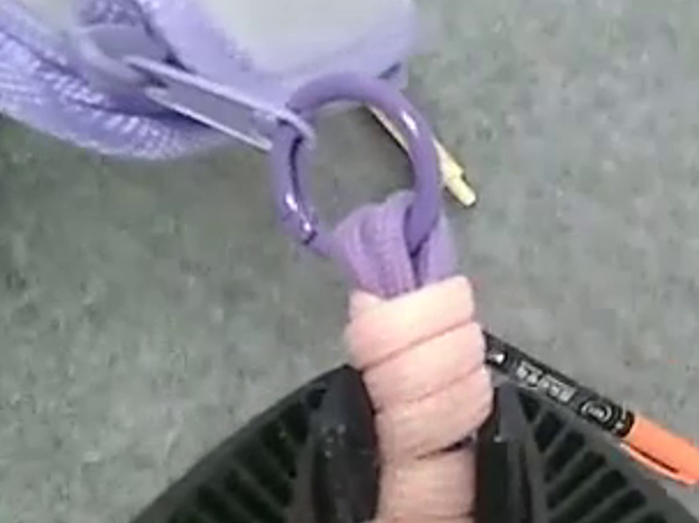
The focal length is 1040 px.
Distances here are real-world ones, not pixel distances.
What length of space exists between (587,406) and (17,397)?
19.1cm

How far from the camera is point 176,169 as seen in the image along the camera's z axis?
35.3 cm

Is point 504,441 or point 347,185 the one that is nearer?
point 504,441

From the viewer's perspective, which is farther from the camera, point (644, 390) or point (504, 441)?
point (644, 390)

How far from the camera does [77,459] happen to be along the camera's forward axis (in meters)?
0.315

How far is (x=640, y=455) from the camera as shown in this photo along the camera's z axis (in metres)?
0.384

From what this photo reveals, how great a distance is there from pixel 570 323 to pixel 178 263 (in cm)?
15.0

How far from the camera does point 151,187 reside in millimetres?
348

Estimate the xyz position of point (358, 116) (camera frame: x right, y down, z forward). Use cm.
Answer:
(0.3, -5.4, 38.7)

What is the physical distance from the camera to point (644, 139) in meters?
0.440

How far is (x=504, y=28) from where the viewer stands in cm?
42.8

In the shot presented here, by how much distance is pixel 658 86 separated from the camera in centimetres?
45.3

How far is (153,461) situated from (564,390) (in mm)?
145

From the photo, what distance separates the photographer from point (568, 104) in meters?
0.429

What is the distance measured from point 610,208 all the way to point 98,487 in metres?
0.225

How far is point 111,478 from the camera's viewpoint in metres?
0.317

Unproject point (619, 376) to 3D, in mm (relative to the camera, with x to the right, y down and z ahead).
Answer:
(105, 45, 396)

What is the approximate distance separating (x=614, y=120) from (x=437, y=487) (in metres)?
0.344

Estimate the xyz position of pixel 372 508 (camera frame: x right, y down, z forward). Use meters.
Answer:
(0.003, 0.028, 0.118)
